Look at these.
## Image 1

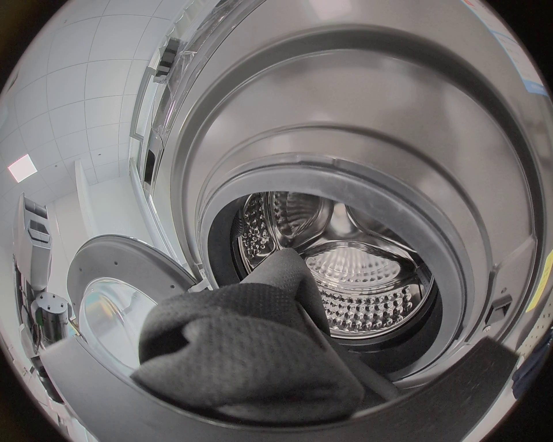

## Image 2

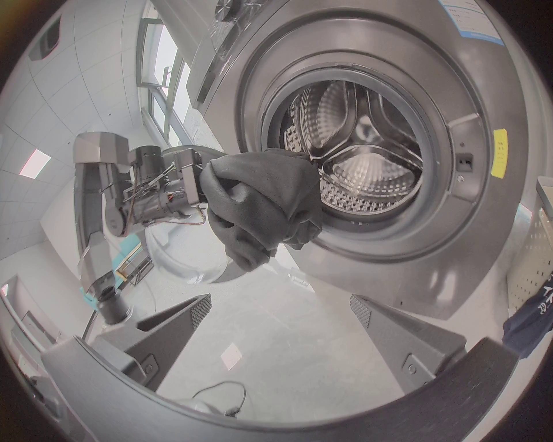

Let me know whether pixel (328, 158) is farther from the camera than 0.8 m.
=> No.
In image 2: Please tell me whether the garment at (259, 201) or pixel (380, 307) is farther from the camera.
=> garment at (259, 201)
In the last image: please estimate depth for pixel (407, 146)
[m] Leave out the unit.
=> 0.315
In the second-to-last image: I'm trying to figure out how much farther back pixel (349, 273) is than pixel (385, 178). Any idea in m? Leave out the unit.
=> 0.362
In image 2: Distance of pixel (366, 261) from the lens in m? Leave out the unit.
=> 0.316
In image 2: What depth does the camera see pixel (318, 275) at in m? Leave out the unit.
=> 0.565
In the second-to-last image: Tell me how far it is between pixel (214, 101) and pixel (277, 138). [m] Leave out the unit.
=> 0.068
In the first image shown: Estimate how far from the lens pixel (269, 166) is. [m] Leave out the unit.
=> 0.096
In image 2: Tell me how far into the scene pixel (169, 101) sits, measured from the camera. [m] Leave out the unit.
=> 1.646
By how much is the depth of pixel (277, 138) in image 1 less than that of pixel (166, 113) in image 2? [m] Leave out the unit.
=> 1.768
